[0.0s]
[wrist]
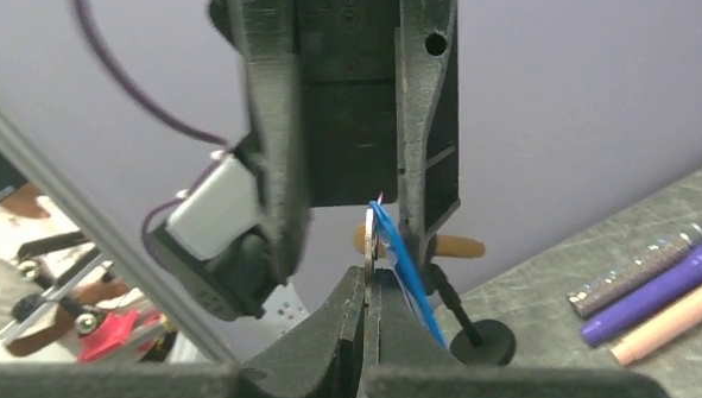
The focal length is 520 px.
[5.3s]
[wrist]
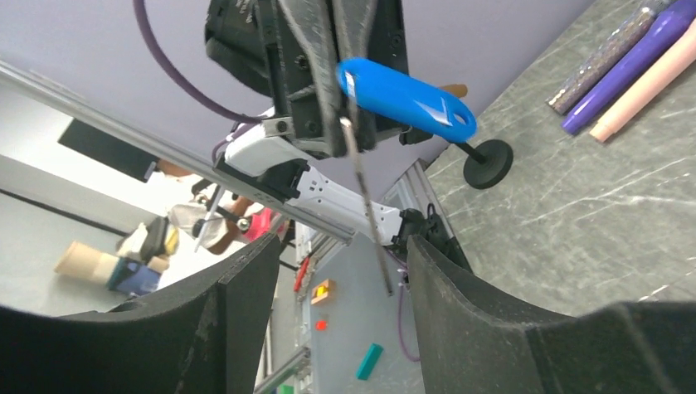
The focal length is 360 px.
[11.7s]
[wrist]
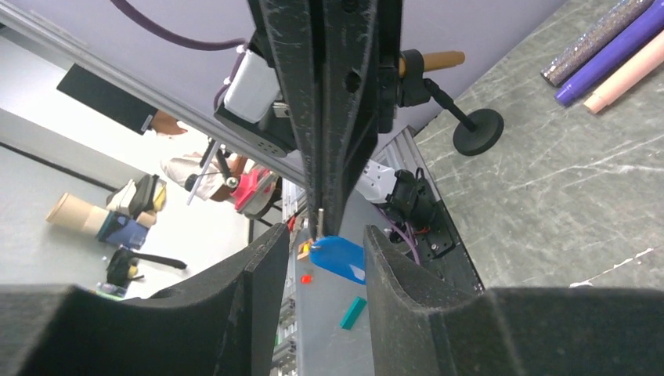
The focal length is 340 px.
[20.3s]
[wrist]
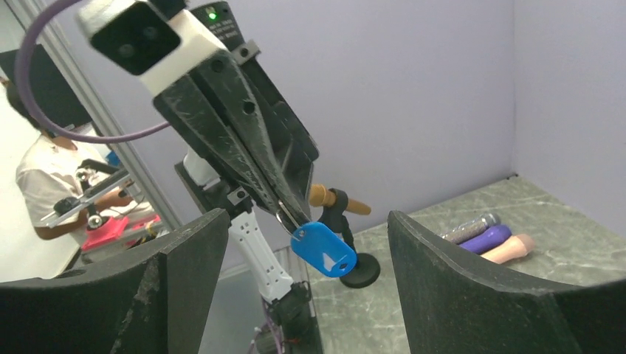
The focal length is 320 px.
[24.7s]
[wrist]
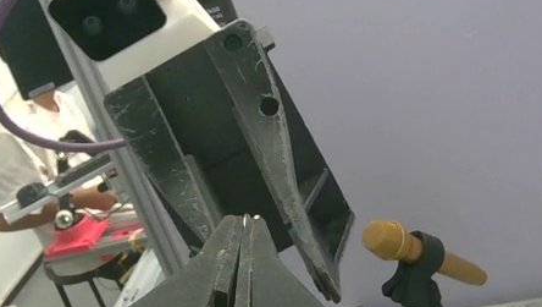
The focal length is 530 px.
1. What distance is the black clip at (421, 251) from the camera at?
674 mm
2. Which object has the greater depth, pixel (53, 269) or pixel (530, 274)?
pixel (53, 269)
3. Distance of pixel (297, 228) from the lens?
188 mm
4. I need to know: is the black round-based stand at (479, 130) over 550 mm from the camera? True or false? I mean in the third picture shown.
true
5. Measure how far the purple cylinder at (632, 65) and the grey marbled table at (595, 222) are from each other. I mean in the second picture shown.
252 mm
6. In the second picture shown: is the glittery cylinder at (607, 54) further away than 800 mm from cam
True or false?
false
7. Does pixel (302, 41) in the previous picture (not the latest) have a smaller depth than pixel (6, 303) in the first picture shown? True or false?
true
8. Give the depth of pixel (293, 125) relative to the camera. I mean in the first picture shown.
170 mm
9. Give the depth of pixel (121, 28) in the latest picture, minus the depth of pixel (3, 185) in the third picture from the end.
-2162 mm
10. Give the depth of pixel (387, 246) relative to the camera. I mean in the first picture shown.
132 mm
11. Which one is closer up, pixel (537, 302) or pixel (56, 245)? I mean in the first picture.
pixel (537, 302)
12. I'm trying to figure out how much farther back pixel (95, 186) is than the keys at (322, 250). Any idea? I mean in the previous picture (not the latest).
746 mm
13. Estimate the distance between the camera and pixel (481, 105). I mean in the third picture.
755 mm
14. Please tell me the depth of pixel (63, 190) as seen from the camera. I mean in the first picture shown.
791 mm
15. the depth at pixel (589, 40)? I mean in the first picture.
793 mm
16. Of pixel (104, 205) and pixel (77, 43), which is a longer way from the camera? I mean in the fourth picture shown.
pixel (104, 205)
